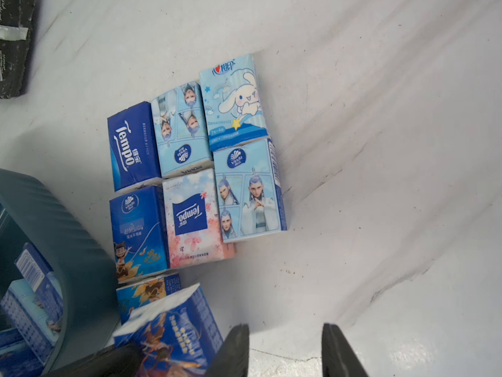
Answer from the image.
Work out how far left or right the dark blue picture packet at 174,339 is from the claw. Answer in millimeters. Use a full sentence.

Centering the tool tip on the dark blue picture packet at 174,339 calls for a sideways translation of 61mm to the left.

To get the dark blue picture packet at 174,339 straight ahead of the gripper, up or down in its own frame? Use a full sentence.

To aim directly at the dark blue picture packet at 174,339, the end effector must shift, in its own frame, down.

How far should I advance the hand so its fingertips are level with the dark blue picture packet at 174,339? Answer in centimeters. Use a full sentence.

The approach-axis offset between the TCP and the dark blue picture packet at 174,339 is 2.3cm.

